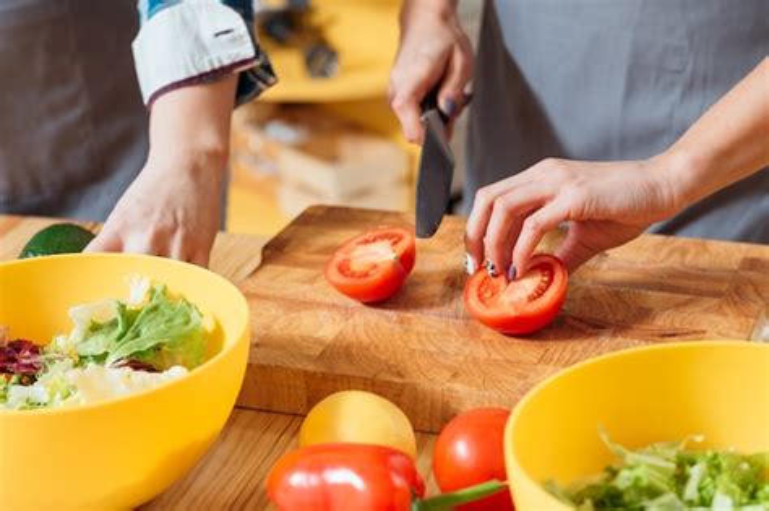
From where this photo was taken, how far away is the halved tomato at pixel column 518, row 297? Answer in a sentence. That's 4.9 ft.
need distance the spot at pixel column 576, row 119 to the avocado at pixel column 57, row 240
Tell me briefly. Estimated: 1.7 ft.
what is distance of the knife at pixel column 433, row 169 to the camera
Tell me briefly. About 5.2 ft.
Tell me how far it is between the knife at pixel column 433, row 169 and the halved tomato at pixel column 518, row 297. Answer in a sentence. It's about 0.5 ft.
The avocado at pixel column 57, row 240: more than 10 ft from the lens or not? Yes or no? no
Tell me the distance from the viewpoint to the spot at pixel column 576, row 119. Tell me briefly. Estimated at 5.9 ft.
Depth estimate for the spot at pixel column 219, row 404, please. Tell me briefly. About 4.1 ft from the camera.
